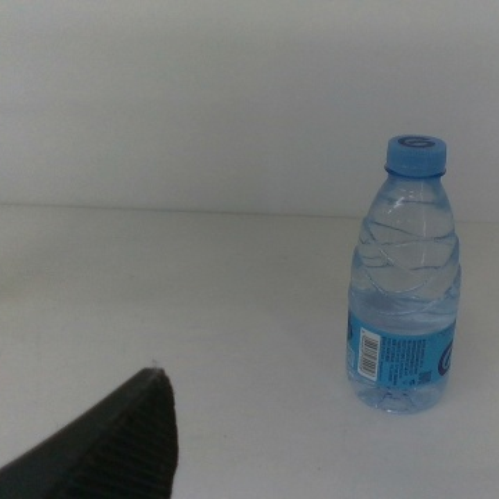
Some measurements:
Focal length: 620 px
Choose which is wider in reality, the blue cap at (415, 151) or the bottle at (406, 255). The bottle.
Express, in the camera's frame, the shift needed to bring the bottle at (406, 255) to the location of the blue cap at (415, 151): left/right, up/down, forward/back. Right: 0.2 centimetres, up: 5.4 centimetres and back: 1.8 centimetres.
